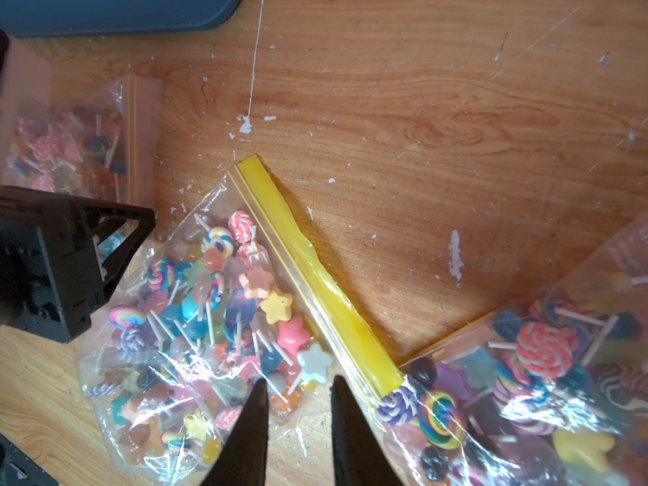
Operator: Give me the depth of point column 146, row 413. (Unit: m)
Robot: 0.20 metres
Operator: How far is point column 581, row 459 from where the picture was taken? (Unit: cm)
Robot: 13 centimetres
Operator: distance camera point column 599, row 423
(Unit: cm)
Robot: 13 centimetres
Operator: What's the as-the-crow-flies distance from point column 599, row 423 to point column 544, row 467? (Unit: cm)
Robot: 3 centimetres
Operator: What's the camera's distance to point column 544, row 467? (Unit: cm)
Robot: 14 centimetres
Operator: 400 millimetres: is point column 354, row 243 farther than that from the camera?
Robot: no
